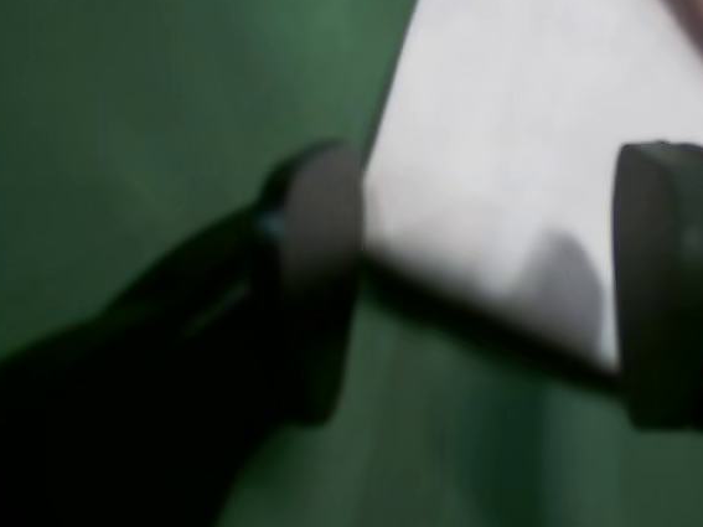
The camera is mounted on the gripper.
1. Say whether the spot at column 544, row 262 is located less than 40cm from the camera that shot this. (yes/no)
Yes.
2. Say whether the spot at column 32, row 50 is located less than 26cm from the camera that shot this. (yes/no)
Yes.
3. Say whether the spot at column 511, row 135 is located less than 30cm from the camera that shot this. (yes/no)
Yes.
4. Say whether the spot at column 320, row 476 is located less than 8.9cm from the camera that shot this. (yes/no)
No.
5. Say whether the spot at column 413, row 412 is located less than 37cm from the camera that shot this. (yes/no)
Yes.
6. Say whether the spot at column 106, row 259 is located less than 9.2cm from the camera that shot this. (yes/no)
No.
